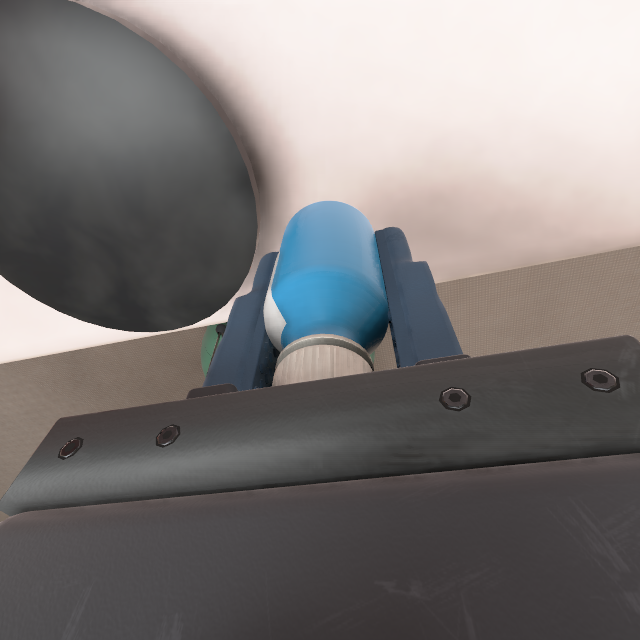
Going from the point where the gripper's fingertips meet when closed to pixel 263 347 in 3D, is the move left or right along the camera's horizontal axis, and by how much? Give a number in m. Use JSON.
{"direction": "left", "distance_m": 0.022}

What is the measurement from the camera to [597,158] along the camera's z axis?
0.197 metres

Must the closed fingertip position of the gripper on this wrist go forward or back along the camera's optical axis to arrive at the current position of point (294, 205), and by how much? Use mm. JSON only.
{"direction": "forward", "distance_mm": 67}

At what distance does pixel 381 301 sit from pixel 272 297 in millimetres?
29

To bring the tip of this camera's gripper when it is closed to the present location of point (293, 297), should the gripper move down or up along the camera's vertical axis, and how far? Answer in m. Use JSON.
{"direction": "down", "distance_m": 0.018}

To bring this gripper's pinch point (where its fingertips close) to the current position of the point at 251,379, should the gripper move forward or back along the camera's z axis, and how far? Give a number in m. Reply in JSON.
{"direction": "back", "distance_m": 0.058}

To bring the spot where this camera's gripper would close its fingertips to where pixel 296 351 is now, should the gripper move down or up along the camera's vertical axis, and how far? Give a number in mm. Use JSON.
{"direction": "down", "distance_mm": 31}

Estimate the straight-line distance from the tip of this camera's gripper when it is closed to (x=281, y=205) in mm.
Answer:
85

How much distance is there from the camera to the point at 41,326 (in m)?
0.283

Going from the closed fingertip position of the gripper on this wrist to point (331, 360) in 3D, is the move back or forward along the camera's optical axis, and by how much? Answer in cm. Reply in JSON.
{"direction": "back", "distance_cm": 7.4}

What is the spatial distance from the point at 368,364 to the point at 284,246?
0.054 m

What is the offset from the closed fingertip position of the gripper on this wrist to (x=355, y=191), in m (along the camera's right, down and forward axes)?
(0.015, -0.050, 0.061)

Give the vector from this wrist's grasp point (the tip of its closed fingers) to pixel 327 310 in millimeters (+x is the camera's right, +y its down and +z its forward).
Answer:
(-4, 21, -59)

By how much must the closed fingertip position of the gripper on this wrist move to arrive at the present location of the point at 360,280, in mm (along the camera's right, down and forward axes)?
(5, 14, -55)

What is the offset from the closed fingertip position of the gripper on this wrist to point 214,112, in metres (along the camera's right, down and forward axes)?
(-0.052, -0.068, 0.013)

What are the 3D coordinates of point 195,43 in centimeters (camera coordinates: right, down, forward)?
(-5.8, -12.8, 17.2)

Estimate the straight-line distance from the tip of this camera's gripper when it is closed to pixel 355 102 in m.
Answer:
0.092

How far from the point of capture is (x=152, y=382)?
142.8cm

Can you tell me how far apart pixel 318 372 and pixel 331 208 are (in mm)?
72

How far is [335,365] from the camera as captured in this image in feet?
0.249
